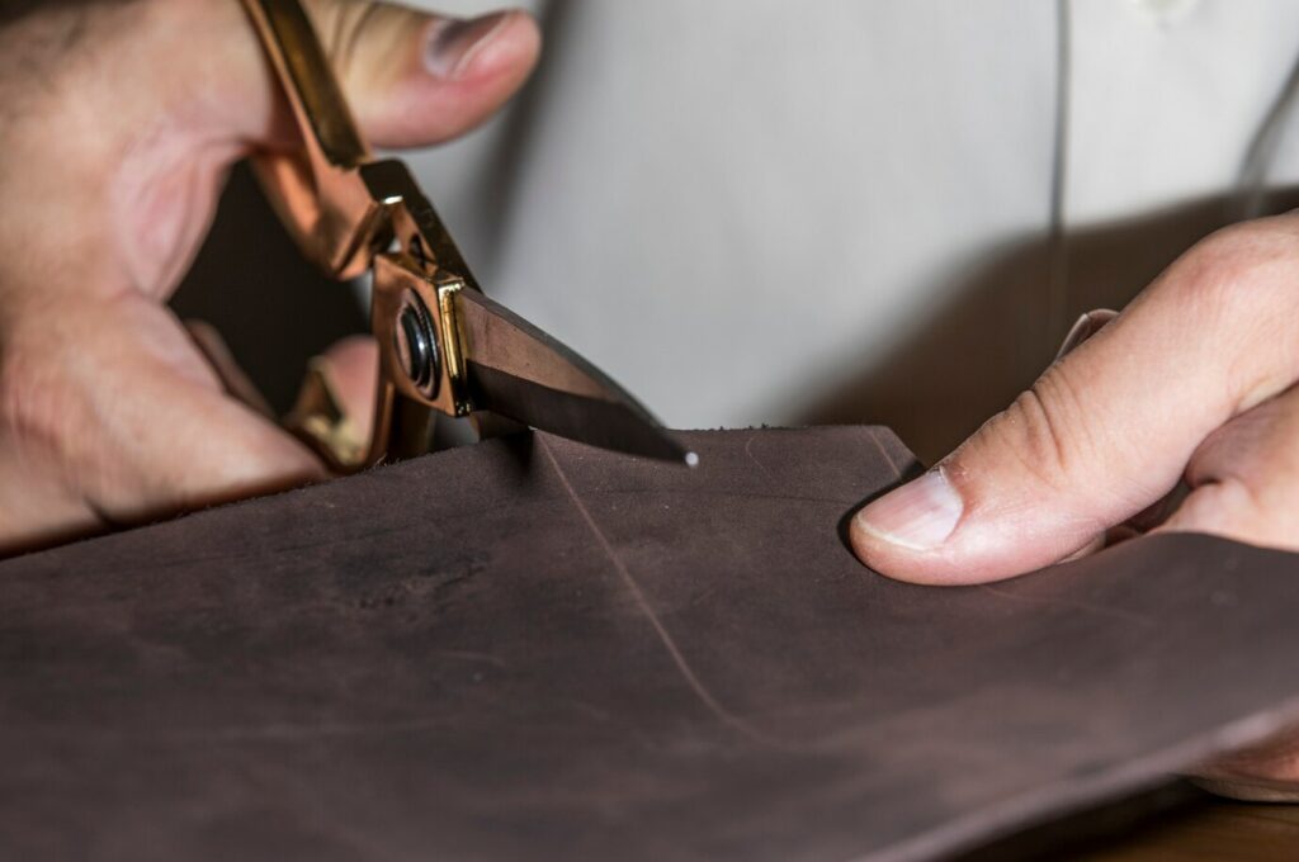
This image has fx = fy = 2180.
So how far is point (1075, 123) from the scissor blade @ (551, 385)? Approx. 131 millimeters
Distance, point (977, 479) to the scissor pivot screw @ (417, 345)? Approx. 97 millimeters
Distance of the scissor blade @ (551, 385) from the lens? Approx. 301 millimeters
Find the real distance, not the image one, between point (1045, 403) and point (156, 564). Approx. 122 millimeters
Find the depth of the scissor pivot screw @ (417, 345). Approx. 342 millimeters
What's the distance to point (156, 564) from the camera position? Approx. 296 millimeters
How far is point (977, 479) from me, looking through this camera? Approx. 292 millimeters
